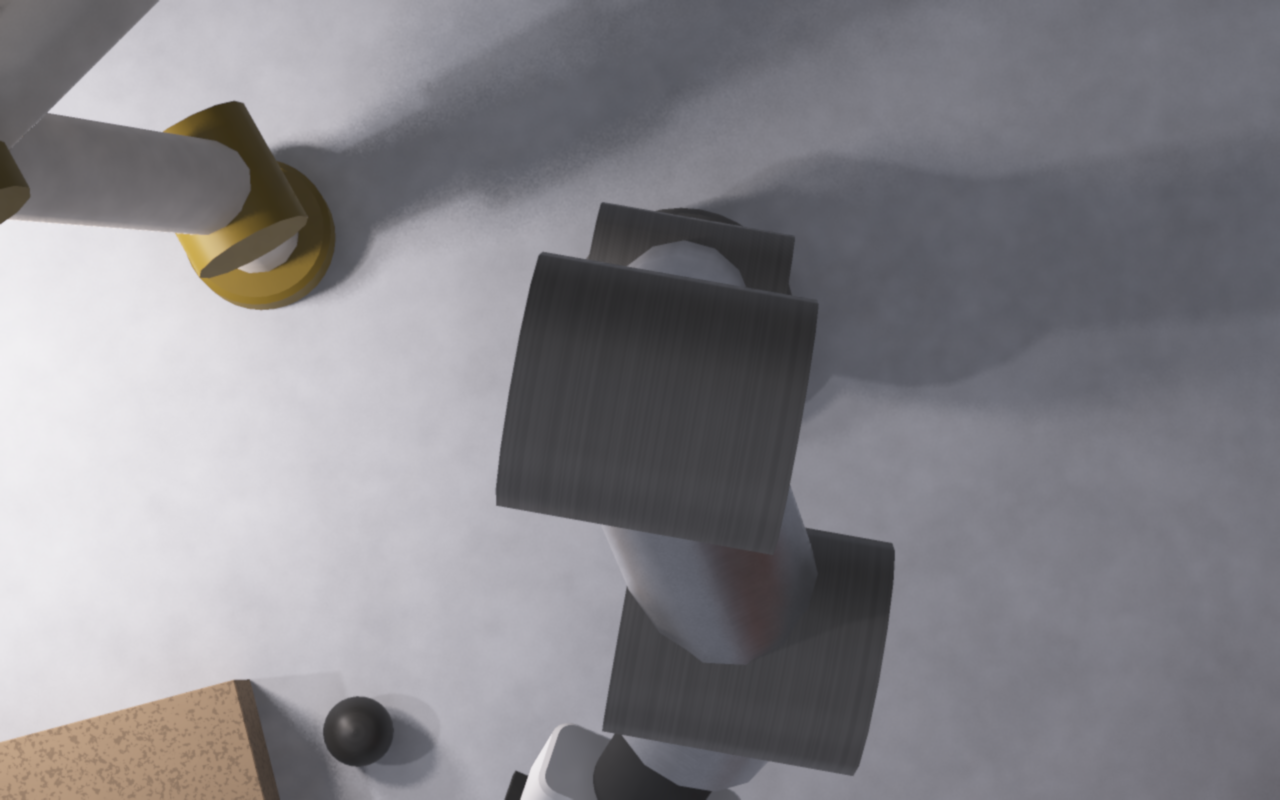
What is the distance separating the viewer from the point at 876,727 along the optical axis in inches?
68.21

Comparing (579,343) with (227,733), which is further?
(227,733)

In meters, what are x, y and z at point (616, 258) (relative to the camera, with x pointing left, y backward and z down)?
(0.013, -1.613, -0.081)

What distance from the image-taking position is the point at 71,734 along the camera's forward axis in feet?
5.460

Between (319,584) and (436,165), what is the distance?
27.2 cm

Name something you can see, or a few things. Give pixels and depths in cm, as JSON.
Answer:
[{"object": "ball", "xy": [358, 731], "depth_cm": 168.9}]

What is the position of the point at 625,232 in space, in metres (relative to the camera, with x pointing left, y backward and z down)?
(0.008, -1.623, -0.097)

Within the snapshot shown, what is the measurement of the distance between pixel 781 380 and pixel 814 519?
2.113 ft

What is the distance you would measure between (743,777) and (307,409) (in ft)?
1.764

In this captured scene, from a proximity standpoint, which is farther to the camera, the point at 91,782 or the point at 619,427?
the point at 91,782

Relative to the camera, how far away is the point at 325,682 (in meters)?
1.735

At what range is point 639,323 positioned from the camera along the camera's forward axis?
3.664 feet

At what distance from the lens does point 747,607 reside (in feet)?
3.943

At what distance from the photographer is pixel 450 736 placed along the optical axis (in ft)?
5.681

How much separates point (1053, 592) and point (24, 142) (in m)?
0.747

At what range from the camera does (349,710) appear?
1.695 meters

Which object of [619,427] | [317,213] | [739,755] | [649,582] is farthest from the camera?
[317,213]

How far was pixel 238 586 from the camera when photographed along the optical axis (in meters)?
1.741
